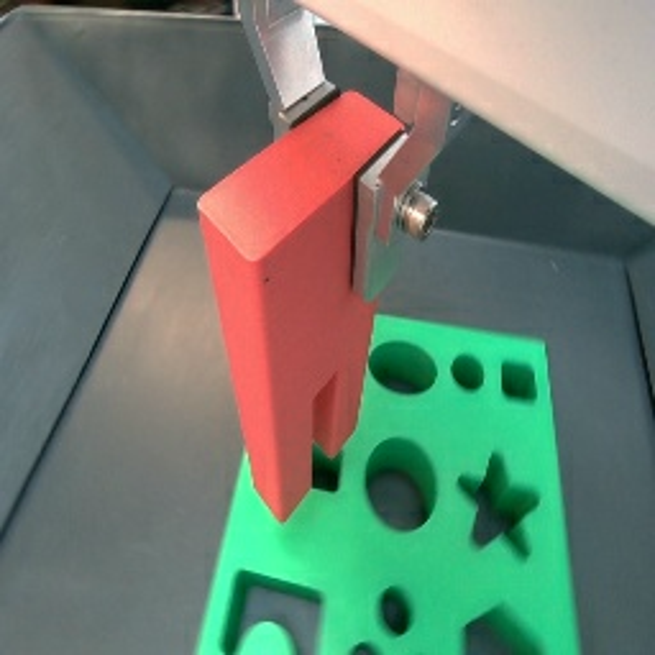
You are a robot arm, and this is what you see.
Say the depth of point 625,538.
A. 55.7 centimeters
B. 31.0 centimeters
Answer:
B
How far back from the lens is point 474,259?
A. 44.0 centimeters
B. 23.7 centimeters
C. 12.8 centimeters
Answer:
A
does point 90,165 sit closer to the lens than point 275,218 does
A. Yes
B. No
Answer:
B
